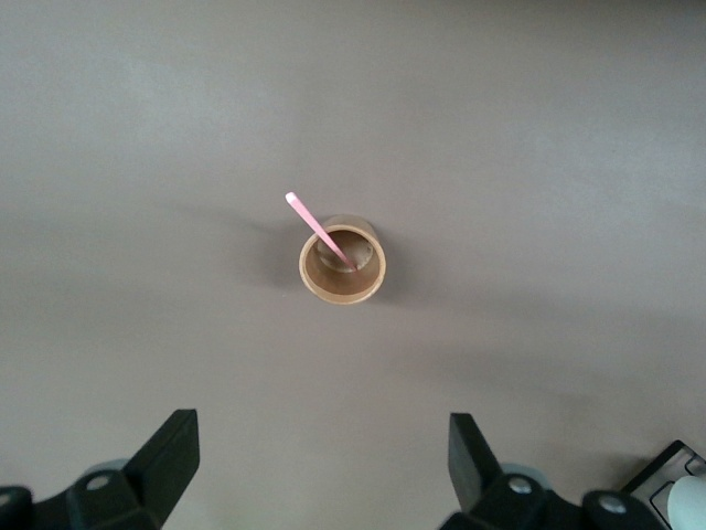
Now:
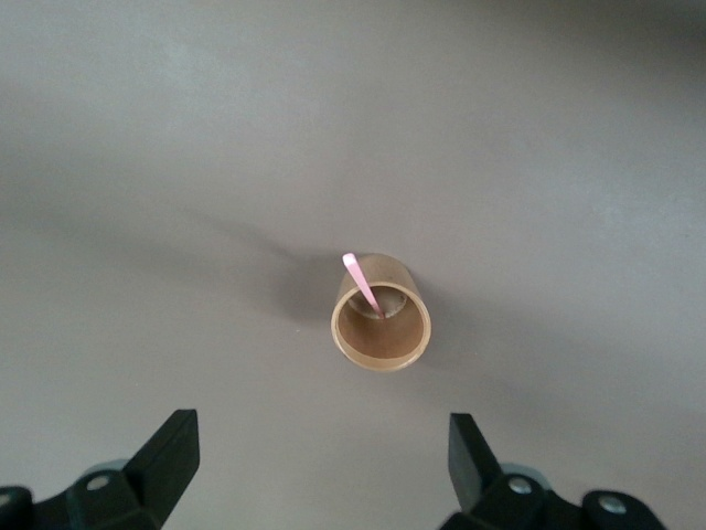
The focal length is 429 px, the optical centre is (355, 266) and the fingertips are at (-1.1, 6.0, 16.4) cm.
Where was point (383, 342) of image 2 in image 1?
[353, 285]
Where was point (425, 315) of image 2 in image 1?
[378, 249]
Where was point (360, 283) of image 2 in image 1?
[312, 225]
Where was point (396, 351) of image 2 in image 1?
[363, 287]
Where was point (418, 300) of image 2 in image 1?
[373, 239]
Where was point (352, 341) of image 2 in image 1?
[323, 285]
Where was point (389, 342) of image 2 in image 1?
[359, 283]
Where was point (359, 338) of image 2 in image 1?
[331, 284]
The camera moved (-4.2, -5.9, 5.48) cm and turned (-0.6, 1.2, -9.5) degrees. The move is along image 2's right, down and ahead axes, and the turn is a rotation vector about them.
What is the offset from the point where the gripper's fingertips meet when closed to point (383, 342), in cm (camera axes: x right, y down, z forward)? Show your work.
Match in image 1: (353, 285)
Lens distortion: small
Corrected for the turn = (353, 285) rotated by (0.6, -1.2, 9.5) degrees = (341, 279)
Disparity in y = 279 - 342 = -63 px
Pixels from centre = 279 - 266 = 13 px
Depth = (focal length * move down - pixels from centre * move ahead) / disparity = (429 * (-5.9) - 13 * 5.48) / (-63) = (-2531.1 - 71.24) / (-63) = -2602.34 / (-63) = 41.3 cm
Right of the camera = (x - centre x) * depth / focal length = (383 - 355) * 41.3 / 429 = 2.7 cm
Down from the camera = (y - centre y) * depth / focal length = (342 - 266) * 41.3 / 429 = 7.3 cm
From the fingertips = (right, down, depth) - fingertips = (2.7, 7.3, 41.3) - (-1.1, 6.0, 16.4) = (3.8, 1.3, 24.9) cm
Would closing now pinch that exact spot? no
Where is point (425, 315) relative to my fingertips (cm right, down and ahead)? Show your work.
Match in image 1: (378, 249)
Lens distortion: small
Corrected for the turn = (378, 249) rotated by (0.6, -1.2, 9.5) degrees = (372, 248)
Disparity in y = 248 - 315 = -67 px
Pixels from centre = 248 - 266 = -18 px
Depth = (focal length * move down - pixels from centre * move ahead) / disparity = (429 * (-5.9) - (-18) * 5.48) / (-67) = (-2531.1 - (-98.64)) / (-67) = -2432.46 / (-67) = 36.3 cm
Right of the camera = (x - centre x) * depth / focal length = (425 - 355) * 36.3 / 429 = 5.9 cm
Down from the camera = (y - centre y) * depth / focal length = (315 - 266) * 36.3 / 429 = 4.1 cm
From the fingertips = (right, down, depth) - fingertips = (5.9, 4.1, 36.3) - (-1.1, 6.0, 16.4) = (7.0, -1.9, 19.9) cm
Would closing now pinch that exact spot? no
